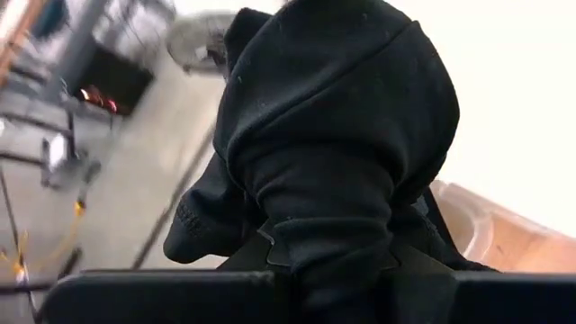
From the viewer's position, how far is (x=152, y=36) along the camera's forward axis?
2689mm

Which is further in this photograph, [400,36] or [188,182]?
[188,182]

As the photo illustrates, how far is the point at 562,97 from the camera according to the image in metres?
0.335

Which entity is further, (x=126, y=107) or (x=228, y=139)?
(x=126, y=107)

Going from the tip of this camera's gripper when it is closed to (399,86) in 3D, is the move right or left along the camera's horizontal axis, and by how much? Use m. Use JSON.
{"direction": "right", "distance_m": 0.020}

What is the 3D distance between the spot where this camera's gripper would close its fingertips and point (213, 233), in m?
0.040

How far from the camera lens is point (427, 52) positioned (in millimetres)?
84

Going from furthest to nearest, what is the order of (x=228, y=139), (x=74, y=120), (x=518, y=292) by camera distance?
(x=74, y=120)
(x=228, y=139)
(x=518, y=292)

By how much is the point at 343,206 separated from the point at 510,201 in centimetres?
36.1

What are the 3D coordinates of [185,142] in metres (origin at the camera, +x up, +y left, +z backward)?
(0.155, 0.739, -2.062)

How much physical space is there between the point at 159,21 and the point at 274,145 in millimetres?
3150

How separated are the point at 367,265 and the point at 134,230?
2.392m

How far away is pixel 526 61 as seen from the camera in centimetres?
36.0

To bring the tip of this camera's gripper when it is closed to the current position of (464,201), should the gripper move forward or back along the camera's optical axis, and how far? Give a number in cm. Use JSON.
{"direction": "forward", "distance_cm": 25.2}

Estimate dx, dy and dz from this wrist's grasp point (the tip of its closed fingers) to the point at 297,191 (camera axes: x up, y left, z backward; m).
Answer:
(0.012, 0.008, 0.034)

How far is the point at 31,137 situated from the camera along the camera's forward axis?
9.727 feet

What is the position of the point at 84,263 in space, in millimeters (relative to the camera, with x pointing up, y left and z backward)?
(-804, 1677, -2347)

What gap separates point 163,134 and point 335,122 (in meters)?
2.375

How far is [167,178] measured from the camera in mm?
2067

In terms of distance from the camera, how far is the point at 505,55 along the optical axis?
37.5cm

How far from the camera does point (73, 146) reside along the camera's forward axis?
2.791 metres

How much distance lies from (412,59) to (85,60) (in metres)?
2.675

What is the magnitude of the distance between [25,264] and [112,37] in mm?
2389

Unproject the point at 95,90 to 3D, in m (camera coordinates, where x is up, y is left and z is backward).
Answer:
(0.581, 1.523, -2.263)

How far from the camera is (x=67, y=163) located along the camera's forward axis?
2843mm

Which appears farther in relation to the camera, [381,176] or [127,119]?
[127,119]

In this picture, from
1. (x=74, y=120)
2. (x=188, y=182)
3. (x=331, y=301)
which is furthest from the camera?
(x=74, y=120)
